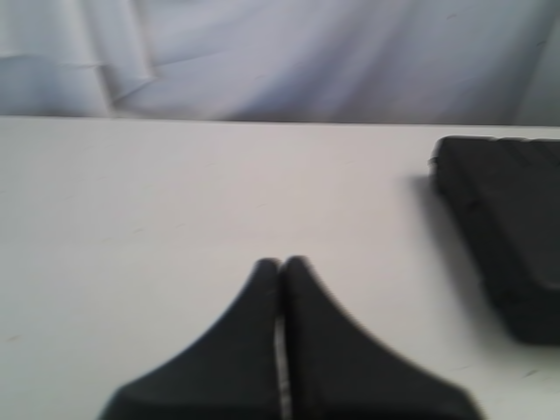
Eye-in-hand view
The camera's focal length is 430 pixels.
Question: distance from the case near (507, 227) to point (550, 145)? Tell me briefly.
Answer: About 20.0 centimetres, straight-line.

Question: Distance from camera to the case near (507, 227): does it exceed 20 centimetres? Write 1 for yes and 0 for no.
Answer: 1

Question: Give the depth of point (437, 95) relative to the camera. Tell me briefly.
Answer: Estimated at 81.8 centimetres.

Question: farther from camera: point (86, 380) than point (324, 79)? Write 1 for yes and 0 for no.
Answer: 0

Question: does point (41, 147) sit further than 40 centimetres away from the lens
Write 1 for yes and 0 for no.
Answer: 1

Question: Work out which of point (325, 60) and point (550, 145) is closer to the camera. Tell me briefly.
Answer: Point (550, 145), by the look of it.

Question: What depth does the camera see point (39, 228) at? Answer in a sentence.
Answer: I'd estimate 44.9 centimetres.

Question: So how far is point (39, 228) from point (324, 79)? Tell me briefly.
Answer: Somewhere around 54.1 centimetres.

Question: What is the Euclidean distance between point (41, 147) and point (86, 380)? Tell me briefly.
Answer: Around 41.6 centimetres, point to point.

